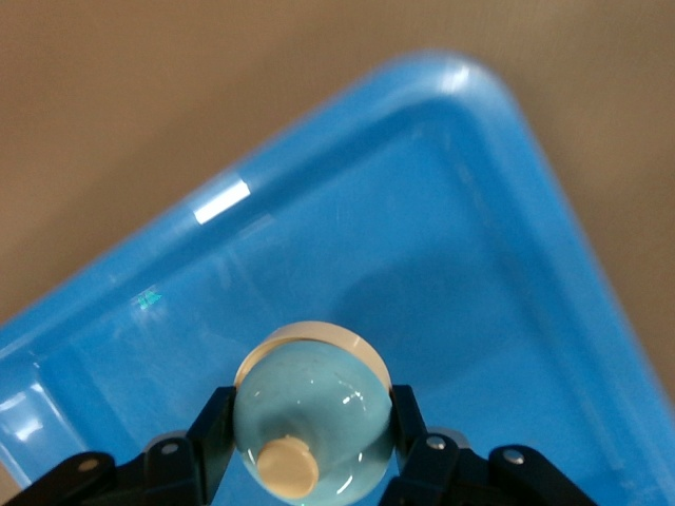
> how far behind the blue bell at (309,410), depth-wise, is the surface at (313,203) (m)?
0.072
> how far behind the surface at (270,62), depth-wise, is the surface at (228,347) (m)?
0.035
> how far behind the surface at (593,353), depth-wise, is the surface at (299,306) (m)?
0.044
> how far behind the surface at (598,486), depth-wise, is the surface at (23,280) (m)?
0.048
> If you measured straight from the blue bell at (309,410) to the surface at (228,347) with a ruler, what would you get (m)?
0.114
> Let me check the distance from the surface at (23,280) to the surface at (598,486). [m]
0.342
